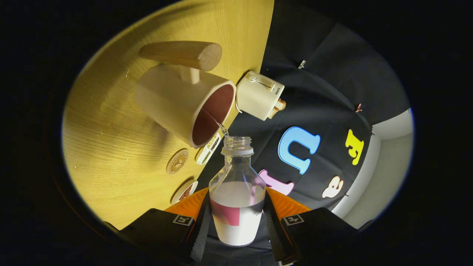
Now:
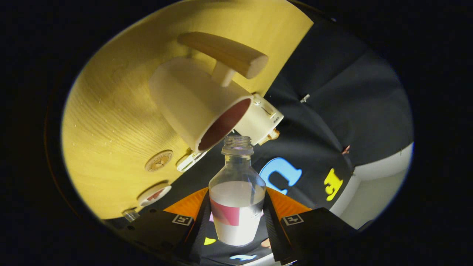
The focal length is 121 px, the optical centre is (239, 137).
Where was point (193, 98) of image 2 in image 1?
[172, 104]
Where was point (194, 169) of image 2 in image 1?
[216, 157]
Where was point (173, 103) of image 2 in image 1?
[160, 113]
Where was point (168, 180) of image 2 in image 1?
[193, 176]
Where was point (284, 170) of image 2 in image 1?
[302, 139]
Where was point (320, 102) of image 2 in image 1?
[318, 66]
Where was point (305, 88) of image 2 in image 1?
[299, 54]
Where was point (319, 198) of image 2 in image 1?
[344, 163]
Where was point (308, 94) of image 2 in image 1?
[304, 60]
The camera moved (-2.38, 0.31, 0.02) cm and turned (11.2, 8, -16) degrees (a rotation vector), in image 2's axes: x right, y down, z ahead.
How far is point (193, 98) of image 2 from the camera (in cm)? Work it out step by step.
In image 1: (172, 104)
Lens distortion: too large to triangulate
Estimated depth ≈ 8.4 cm
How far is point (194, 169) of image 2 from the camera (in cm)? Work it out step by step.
In image 1: (216, 157)
Lens distortion: too large to triangulate
Estimated depth ≈ 65.0 cm
